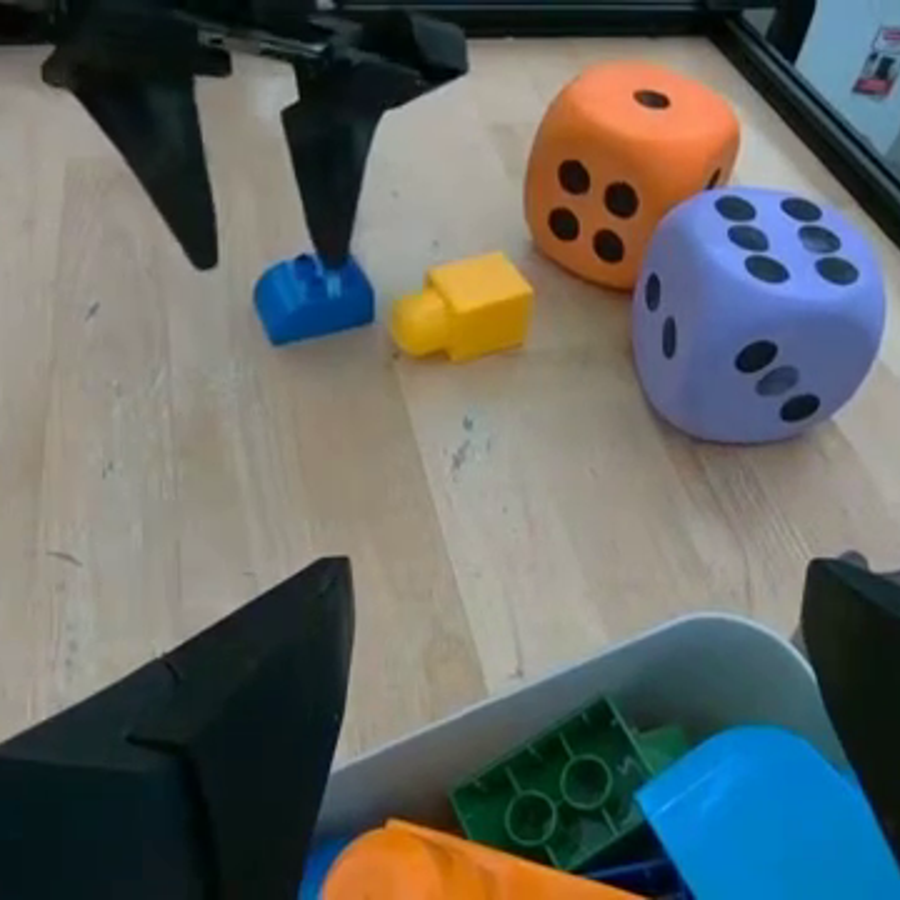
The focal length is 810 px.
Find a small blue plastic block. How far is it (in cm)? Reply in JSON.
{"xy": [311, 298], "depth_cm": 33.8}
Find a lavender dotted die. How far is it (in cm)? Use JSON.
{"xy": [756, 358], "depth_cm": 30.0}
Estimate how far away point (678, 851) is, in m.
0.161
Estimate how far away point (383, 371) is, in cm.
34.7
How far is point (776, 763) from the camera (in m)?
0.166
